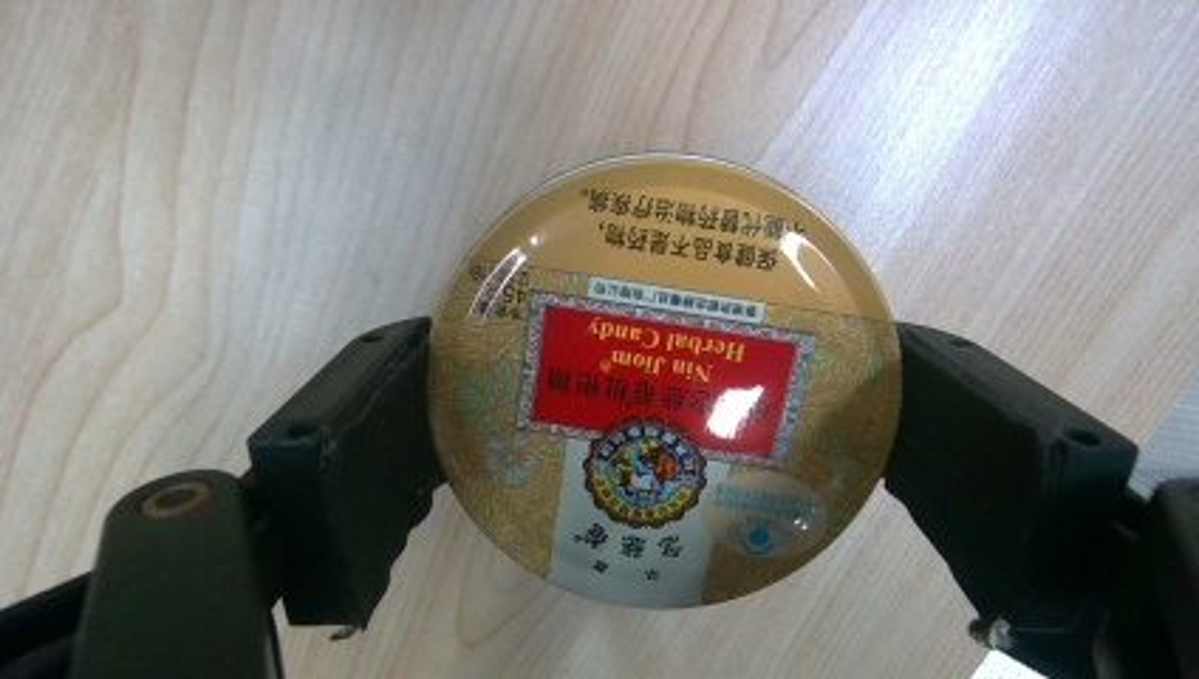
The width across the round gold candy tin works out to 6.7 centimeters.
